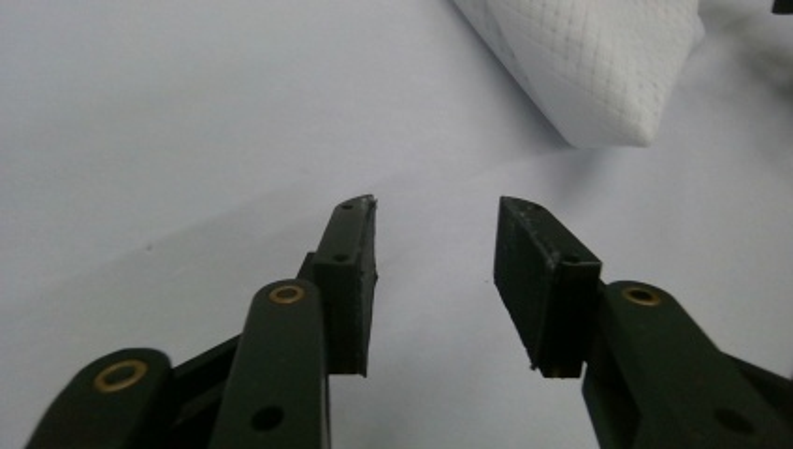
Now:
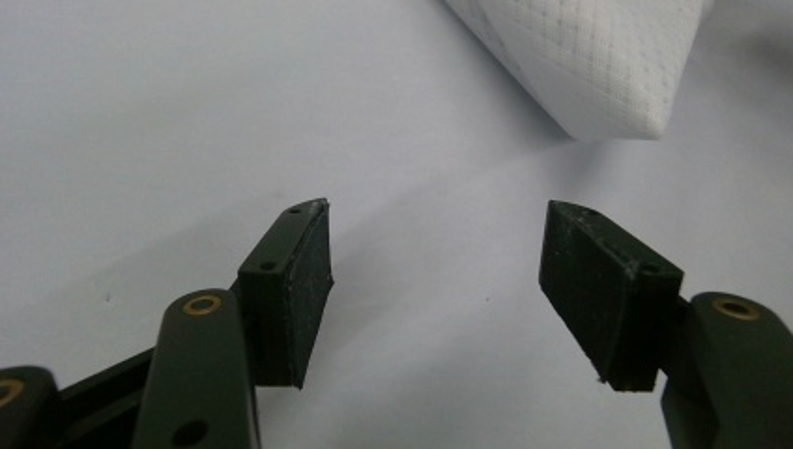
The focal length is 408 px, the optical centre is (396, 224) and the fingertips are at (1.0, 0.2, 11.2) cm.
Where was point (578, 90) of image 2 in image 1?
[581, 100]
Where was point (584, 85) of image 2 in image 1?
[585, 95]
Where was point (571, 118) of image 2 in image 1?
[571, 127]
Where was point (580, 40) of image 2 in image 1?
[584, 56]
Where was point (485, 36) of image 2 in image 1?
[497, 47]
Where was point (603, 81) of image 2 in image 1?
[602, 93]
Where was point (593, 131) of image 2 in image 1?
[591, 139]
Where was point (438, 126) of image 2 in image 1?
[447, 124]
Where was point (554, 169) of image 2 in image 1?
[554, 173]
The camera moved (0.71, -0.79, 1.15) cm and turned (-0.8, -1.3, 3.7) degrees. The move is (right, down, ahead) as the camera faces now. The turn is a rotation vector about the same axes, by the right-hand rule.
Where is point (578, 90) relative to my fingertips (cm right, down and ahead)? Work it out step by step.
Same point in image 1: (581, 100)
Lens distortion: small
Without the rotation = (581, 100) rotated by (0.8, 1.3, -3.7) degrees = (584, 80)
Disparity in y = 80 − 90 = -10 px
Pixels from centre = 80 − 224 = -144 px
Depth = (focal length × move down − pixels from centre × move ahead) / disparity = (408 × (-0.79) − (-144) × 1.15) / (-10) = (-322.32 − (-165.6)) / (-10) = -156.72 / (-10) = 15.7 cm
Right of the camera = (x − centre x) × depth / focal length = (578 − 396) × 15.7 / 408 = 7.0 cm
Down from the camera = (y − centre y) × depth / focal length = (90 − 224) × 15.7 / 408 = -5.2 cm
From the fingertips = (right, down, depth) − fingertips = (7.0, -5.2, 15.7) − (1.0, 0.2, 11.2) = (6.0, -5.4, 4.5) cm
Would the fingertips close on that exact spot? no
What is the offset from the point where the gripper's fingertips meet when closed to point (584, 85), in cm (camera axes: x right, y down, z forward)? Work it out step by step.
Same point in image 1: (585, 95)
Lens distortion: small
Without the rotation = (585, 95) rotated by (0.8, 1.3, -3.7) degrees = (588, 75)
Disparity in y = 75 − 85 = -10 px
Pixels from centre = 75 − 224 = -149 px
Depth = (focal length × move down − pixels from centre × move ahead) / disparity = (408 × (-0.79) − (-149) × 1.15) / (-10) = (-322.32 − (-171.35)) / (-10) = -150.97 / (-10) = 15.1 cm
Right of the camera = (x − centre x) × depth / focal length = (584 − 396) × 15.1 / 408 = 7.0 cm
Down from the camera = (y − centre y) × depth / focal length = (85 − 224) × 15.1 / 408 = -5.1 cm
From the fingertips = (right, down, depth) − fingertips = (7.0, -5.1, 15.1) − (1.0, 0.2, 11.2) = (6.0, -5.3, 3.9) cm
Would the fingertips close on that exact spot? no
